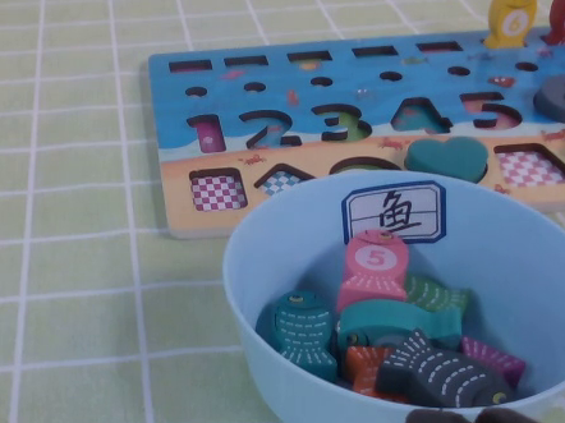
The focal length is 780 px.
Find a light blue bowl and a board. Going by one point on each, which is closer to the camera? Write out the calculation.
Light blue bowl: pixel (505, 252), depth ≈ 31.4 cm
Board: pixel (255, 122), depth ≈ 48.0 cm
Comparison: 31.4 < 48.0
Answer: light blue bowl
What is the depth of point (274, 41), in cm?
57.6
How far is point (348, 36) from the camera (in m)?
0.577
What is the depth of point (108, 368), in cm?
33.4
